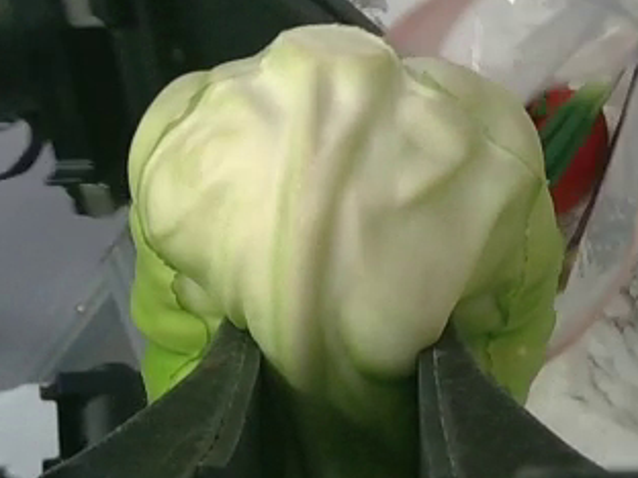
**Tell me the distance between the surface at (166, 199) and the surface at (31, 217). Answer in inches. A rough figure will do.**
25 inches

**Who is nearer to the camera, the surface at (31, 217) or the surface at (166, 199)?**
the surface at (166, 199)

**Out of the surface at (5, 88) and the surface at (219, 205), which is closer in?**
the surface at (219, 205)

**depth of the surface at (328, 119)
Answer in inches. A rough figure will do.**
5 inches

